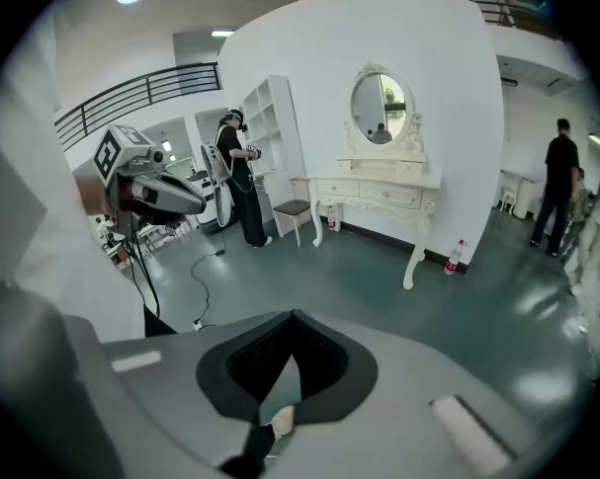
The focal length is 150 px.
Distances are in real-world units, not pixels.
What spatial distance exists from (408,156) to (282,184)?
1409 millimetres

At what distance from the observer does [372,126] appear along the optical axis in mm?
1103

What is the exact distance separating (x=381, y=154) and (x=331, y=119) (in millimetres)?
680

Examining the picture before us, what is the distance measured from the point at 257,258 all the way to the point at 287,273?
1.576 feet

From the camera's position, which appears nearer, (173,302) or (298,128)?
(173,302)

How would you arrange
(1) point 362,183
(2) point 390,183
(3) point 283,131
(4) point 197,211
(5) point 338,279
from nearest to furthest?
(4) point 197,211 < (2) point 390,183 < (1) point 362,183 < (5) point 338,279 < (3) point 283,131

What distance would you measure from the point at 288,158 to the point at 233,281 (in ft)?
5.44

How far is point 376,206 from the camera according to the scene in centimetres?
101.1

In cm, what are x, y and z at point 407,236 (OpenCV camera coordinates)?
(108.5, -3.3, 132.9)

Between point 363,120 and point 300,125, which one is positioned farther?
point 300,125

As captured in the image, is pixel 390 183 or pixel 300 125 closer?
pixel 390 183

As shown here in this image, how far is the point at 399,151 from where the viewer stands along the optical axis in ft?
3.35

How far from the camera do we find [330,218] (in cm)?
188.6

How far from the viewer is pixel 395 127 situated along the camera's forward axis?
3.160ft

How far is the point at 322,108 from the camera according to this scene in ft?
4.39

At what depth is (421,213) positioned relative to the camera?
0.78 metres

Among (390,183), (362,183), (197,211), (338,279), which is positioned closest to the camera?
(197,211)

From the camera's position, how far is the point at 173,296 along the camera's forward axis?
1.35 metres

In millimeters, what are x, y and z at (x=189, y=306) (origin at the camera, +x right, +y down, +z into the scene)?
(-1121, 685, 1219)

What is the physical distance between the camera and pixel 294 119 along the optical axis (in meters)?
1.66

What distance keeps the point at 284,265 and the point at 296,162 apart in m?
1.39

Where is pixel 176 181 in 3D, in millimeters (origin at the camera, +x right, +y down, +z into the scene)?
(-185, -89, 177)

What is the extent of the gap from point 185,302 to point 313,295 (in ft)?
4.42
